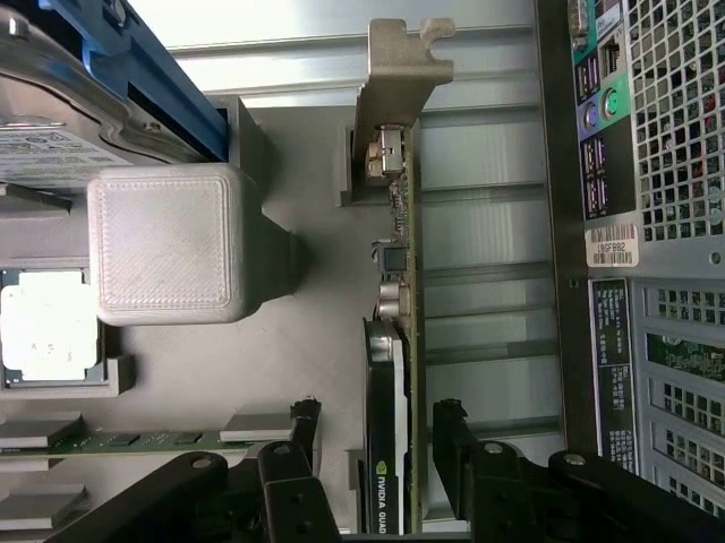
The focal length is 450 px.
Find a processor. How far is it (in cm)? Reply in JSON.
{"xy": [45, 328], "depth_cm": 20.0}
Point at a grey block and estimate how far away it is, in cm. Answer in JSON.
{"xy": [171, 242], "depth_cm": 7.7}
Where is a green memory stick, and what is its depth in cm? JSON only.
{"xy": [114, 437], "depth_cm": 20.8}
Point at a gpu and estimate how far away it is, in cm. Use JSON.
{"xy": [391, 341], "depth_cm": 14.7}
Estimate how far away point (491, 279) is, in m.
0.224
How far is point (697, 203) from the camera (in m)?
0.141
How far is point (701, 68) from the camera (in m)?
0.135
